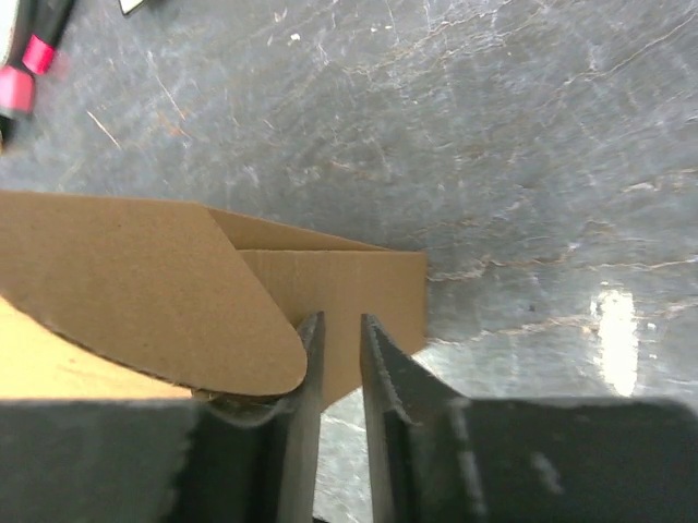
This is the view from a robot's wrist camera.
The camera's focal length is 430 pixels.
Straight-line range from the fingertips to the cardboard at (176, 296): 70 mm.
